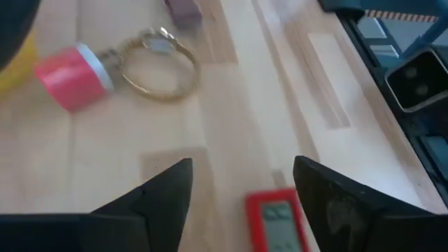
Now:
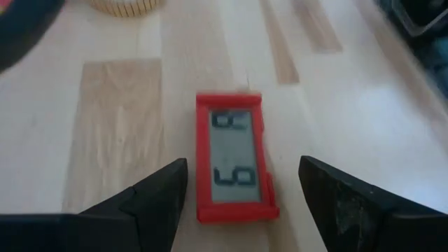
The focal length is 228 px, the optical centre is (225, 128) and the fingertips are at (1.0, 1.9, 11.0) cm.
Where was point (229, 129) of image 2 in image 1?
[276, 220]
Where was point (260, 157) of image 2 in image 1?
[303, 243]
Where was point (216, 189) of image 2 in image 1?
out of view
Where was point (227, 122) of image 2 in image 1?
[275, 215]
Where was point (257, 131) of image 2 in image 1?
[298, 221]
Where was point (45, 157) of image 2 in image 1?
out of view
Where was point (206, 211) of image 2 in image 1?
out of view
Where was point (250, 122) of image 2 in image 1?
[291, 212]
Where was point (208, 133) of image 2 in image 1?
[262, 227]
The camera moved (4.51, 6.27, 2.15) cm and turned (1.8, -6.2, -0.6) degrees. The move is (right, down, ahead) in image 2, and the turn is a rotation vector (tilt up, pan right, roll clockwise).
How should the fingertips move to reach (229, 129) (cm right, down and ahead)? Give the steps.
Match in image 1: (276, 220)
Lens distortion: small
Corrected for the turn = (276, 220) rotated by (-1.8, 6.2, 0.6) degrees = (302, 232)
Shift in y = 232 - 129 = 103 px
Pixels from centre = 232 - 128 = 104 px
Depth = (focal length · move down - pixels from centre · move ahead) / shift = (228 · 6.27 - 104 · 2.15) / 103 = (1429.56 - 223.6) / 103 = 1205.96 / 103 = 11.7 cm
Right of the camera = (x - centre x) · depth / focal length = (229 - 225) · 11.7 / 228 = 0.2 cm
Down from the camera = (y - centre y) · depth / focal length = (129 - 128) · 11.7 / 228 = 0.1 cm
From the fingertips = (right, down, depth) - fingertips = (0.2, 0.1, 11.7) - (1.0, 1.9, 11.0) = (-0.8, -1.8, 0.7) cm
If I closed now, would that point be between the fingertips? maybe
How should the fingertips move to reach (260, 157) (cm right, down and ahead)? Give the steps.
Match in image 1: (303, 243)
Lens distortion: small
Corrected for the turn = (303, 243) rotated by (-1.8, 6.2, 0.6) degrees = (332, 259)
Shift in y = 259 - 157 = 102 px
Pixels from centre = 259 - 128 = 131 px
Depth = (focal length · move down - pixels from centre · move ahead) / shift = (228 · 6.27 - 131 · 2.15) / 102 = (1429.56 - 281.65) / 102 = 1147.91 / 102 = 11.3 cm
Right of the camera = (x - centre x) · depth / focal length = (260 - 225) · 11.3 / 228 = 1.7 cm
Down from the camera = (y - centre y) · depth / focal length = (157 - 128) · 11.3 / 228 = 1.4 cm
From the fingertips = (right, down, depth) - fingertips = (1.7, 1.4, 11.3) - (1.0, 1.9, 11.0) = (0.7, -0.5, 0.3) cm
If I closed now, would that point be between the fingertips? yes
